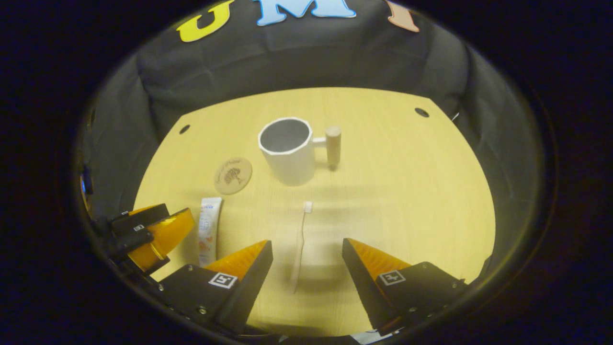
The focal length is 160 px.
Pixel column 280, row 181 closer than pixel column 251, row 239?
No.
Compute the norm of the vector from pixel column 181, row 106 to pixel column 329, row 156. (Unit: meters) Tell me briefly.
Pixel column 329, row 156 lies at a distance from pixel column 181, row 106 of about 0.975 m.
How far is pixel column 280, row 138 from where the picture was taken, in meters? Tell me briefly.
From the lens, pixel column 280, row 138 is about 0.240 m away.
